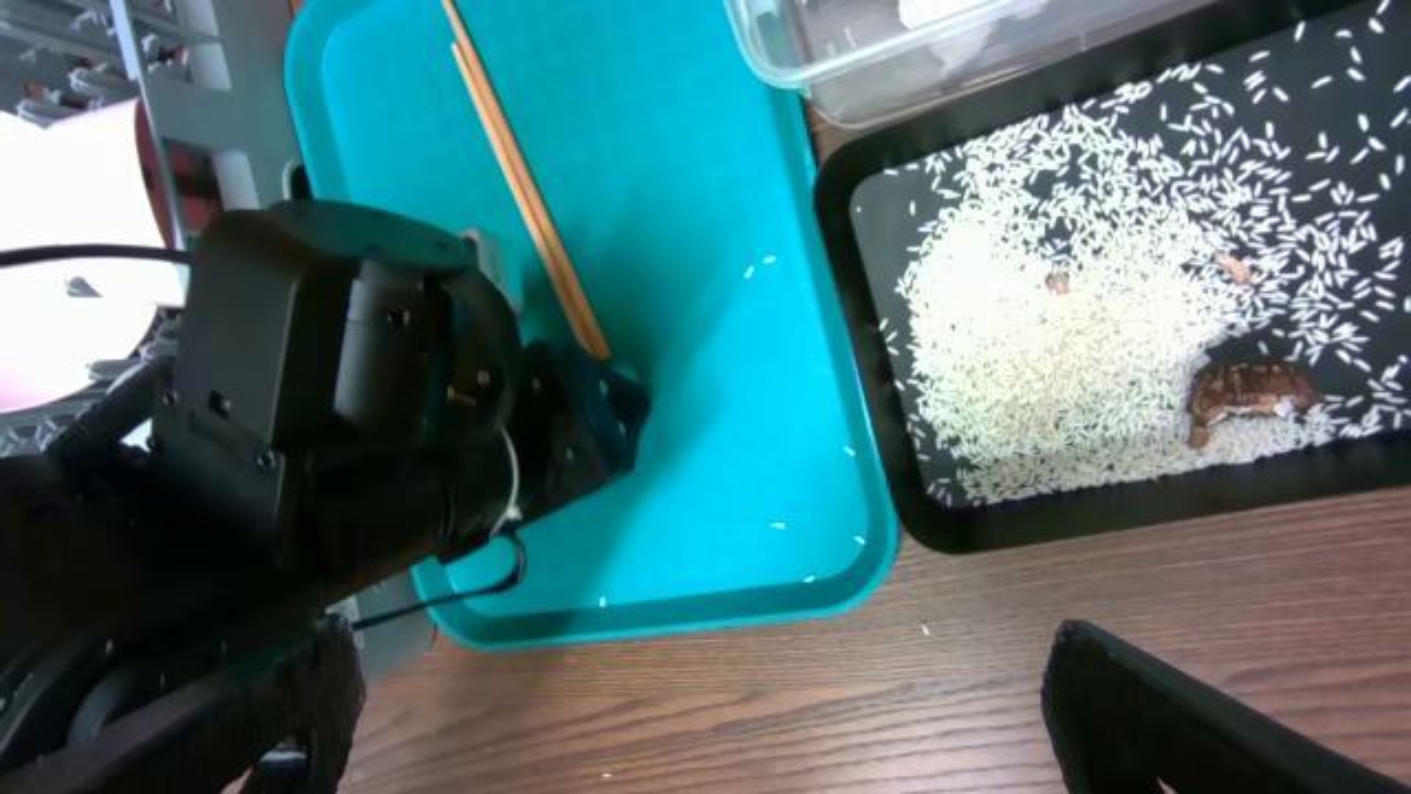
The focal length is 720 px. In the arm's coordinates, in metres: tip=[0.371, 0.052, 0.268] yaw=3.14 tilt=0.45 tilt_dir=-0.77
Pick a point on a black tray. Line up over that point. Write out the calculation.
Black tray: at (1345, 466)
Where the gripper would land: (882, 403)
Gap right in the image ≈ 0.179 m
Gap up in the image ≈ -0.016 m
Image right, in the arm's axes = (cos(yaw), sin(yaw)) = (cos(3.14), sin(3.14)) = (-1.000, 0.002)
Image up, in the arm's axes = (-sin(yaw), cos(yaw)) = (-0.002, -1.000)
Move = gap right · image right + gap up · image up = 0.179 · (-1.000, 0.002) + (-0.016) · (-0.002, -1.000) = (-0.179, 0.016) m
Target = tip + move = (0.371, 0.052) + (-0.179, 0.016) = (0.192, 0.068) m
Length of the move = √((-0.179)² + 0.016²) = 0.180 m
Lined up already (within 0.02 m)? 0.180 ≥ 0.02, so no
